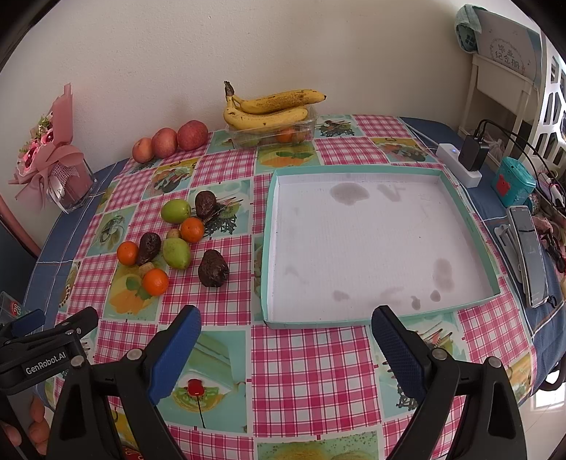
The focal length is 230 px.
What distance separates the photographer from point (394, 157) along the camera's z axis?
37.1 cm

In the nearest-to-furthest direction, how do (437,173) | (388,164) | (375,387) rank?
(375,387) < (437,173) < (388,164)

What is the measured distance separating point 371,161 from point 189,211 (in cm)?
32.2

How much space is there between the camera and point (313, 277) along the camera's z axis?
0.821 ft

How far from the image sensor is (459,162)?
0.330m

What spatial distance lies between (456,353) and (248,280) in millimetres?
265

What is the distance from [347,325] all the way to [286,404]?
101 millimetres

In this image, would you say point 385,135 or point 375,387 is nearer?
point 375,387

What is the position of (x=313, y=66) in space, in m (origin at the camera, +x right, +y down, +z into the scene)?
(0.072, -0.401, 0.436)

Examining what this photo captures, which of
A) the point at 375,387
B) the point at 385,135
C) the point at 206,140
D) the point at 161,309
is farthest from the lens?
the point at 206,140

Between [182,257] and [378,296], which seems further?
[182,257]

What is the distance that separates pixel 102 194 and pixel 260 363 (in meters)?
0.587

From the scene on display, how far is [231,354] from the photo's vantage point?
0.205 meters

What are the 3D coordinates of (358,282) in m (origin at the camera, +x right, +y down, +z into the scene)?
(0.086, 0.058, 0.239)

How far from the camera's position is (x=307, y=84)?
47.0cm

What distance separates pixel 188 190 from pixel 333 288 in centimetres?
30.5

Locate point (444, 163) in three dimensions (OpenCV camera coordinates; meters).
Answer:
(0.340, -0.149, 0.368)

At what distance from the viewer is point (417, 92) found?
459 millimetres

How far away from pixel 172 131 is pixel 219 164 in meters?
0.206

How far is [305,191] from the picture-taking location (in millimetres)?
339

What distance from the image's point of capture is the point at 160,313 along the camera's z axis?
24.1 centimetres

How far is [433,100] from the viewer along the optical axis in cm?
46.5

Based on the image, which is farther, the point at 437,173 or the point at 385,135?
the point at 385,135
